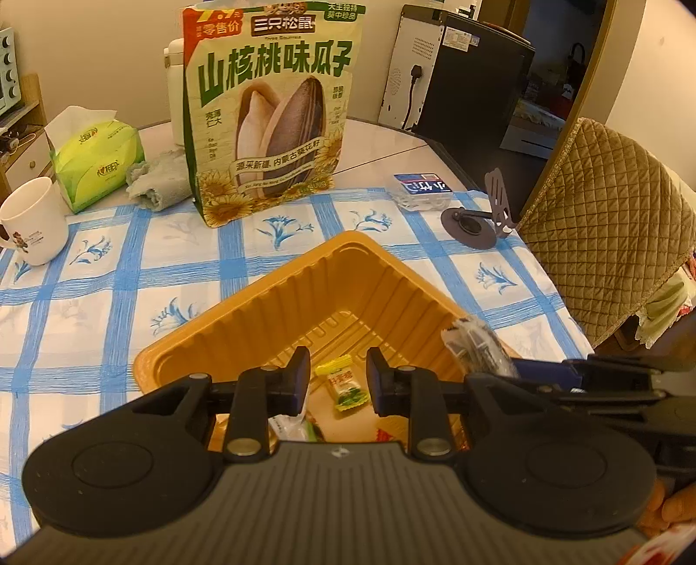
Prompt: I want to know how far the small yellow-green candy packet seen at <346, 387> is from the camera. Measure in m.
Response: 0.238 m

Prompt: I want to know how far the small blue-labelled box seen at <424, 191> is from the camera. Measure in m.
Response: 0.421 m

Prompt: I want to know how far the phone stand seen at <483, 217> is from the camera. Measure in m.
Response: 0.419 m

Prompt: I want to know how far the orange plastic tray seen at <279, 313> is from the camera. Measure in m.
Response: 0.247 m

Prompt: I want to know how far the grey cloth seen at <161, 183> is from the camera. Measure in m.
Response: 0.343 m

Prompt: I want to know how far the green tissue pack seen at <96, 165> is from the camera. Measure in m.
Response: 0.331 m

